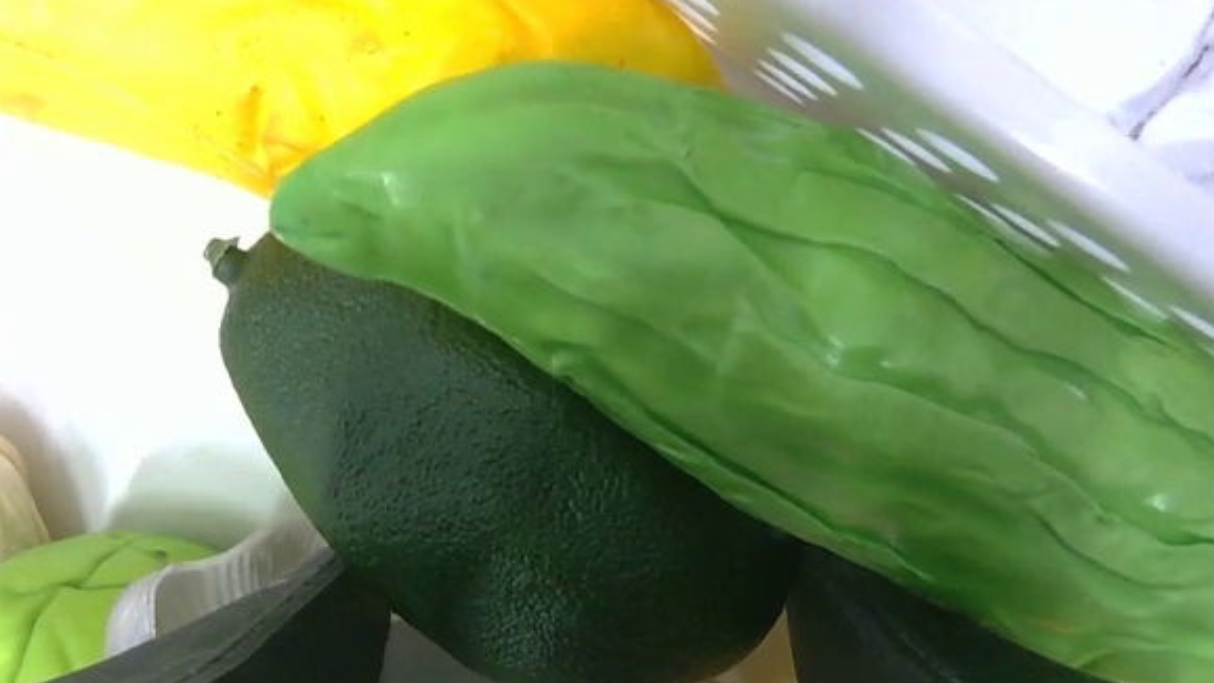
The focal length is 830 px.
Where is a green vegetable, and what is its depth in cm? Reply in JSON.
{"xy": [519, 528], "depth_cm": 10.1}
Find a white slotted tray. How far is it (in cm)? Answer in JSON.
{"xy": [85, 303], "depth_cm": 16.1}
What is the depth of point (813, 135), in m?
0.093
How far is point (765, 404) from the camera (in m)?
0.090
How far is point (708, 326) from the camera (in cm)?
8.7
